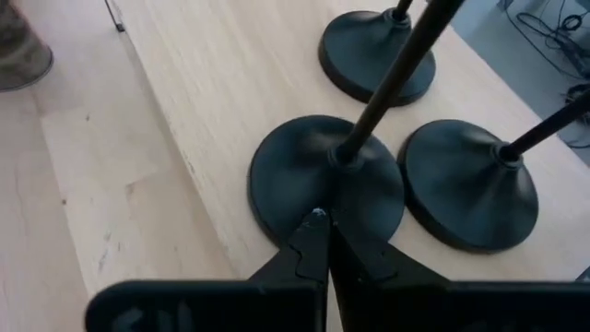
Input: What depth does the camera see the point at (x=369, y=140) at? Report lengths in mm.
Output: It's 130 millimeters away.
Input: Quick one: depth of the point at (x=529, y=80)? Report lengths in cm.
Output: About 169.2 centimeters.
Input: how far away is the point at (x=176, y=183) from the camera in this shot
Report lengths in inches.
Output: I'd estimate 10.8 inches.
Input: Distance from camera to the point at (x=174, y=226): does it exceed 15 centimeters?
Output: yes
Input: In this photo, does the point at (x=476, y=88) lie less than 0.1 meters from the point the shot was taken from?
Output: no
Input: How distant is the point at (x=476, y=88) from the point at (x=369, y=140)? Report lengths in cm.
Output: It comes to 10.0 centimeters.
